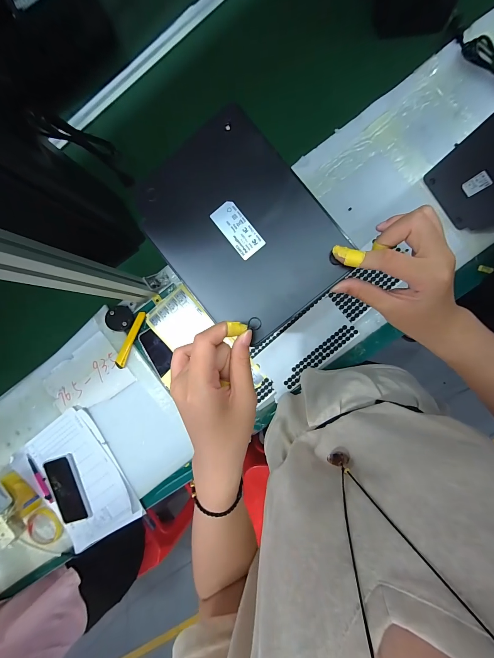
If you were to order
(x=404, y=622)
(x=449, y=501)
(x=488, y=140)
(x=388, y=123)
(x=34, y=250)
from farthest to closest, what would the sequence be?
(x=388, y=123) > (x=488, y=140) > (x=34, y=250) > (x=449, y=501) > (x=404, y=622)

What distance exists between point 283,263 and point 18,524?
0.841 metres

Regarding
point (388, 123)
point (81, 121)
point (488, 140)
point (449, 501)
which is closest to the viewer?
point (449, 501)

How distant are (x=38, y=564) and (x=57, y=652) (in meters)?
0.212

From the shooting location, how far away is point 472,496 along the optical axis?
0.176m

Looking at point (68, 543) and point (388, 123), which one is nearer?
point (388, 123)

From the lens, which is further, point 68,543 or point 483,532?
point 68,543

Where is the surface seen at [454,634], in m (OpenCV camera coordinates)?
(0.106, 0.156, 0.138)

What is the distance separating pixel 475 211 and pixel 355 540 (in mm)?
586

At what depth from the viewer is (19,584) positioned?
70.3 cm

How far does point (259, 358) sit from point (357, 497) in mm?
381

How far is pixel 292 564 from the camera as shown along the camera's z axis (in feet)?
0.664

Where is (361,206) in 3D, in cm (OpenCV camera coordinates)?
(24.1, -25.7, 56.4)

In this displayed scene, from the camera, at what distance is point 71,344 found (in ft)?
2.127

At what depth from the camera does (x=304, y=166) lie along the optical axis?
1.874 feet

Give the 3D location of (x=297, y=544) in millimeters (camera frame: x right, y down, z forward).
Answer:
(40, 170, 212)

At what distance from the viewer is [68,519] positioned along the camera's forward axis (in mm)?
659

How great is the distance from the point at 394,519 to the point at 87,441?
2.276 feet

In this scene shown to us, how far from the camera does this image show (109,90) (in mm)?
634

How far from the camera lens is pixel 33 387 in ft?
2.206

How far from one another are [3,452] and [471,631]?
948 millimetres

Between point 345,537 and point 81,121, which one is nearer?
point 345,537

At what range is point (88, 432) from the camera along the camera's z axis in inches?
25.80
